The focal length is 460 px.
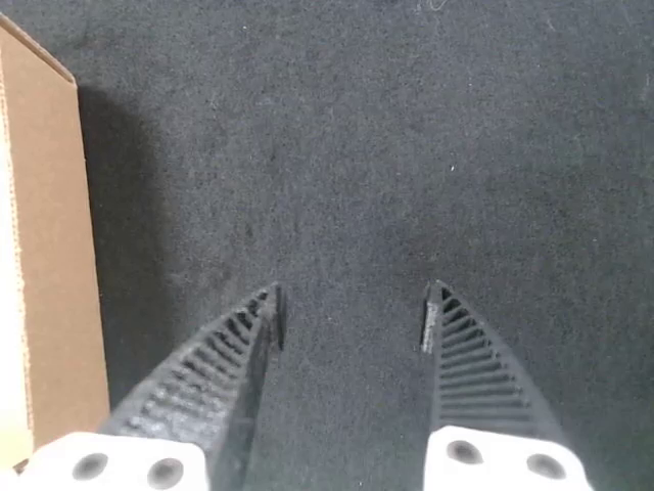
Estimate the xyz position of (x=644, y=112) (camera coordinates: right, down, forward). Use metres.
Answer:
(0.130, -0.051, 0.187)

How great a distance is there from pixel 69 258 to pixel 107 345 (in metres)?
0.040

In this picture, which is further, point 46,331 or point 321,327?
point 321,327

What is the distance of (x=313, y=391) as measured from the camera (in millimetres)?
182

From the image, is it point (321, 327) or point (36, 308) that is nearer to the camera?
point (36, 308)

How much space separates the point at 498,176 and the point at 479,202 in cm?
1.3

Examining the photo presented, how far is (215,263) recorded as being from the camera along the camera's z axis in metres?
0.192

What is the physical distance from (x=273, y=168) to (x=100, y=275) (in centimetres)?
8.5

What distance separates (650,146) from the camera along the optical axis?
7.25 inches

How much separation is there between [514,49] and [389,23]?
5.3 centimetres

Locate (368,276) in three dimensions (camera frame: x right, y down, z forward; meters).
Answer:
(0.019, 0.015, 0.186)

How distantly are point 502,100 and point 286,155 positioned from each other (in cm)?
9.2

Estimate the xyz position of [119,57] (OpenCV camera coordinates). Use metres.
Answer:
(-0.090, -0.081, 0.208)

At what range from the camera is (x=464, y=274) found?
0.183 metres

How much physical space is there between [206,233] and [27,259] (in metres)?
0.066

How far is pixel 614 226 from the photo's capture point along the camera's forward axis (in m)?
0.181

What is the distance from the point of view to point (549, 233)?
7.20 inches

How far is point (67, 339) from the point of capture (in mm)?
161

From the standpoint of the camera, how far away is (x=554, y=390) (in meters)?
0.175

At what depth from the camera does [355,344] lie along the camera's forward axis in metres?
0.183

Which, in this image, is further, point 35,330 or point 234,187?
point 234,187
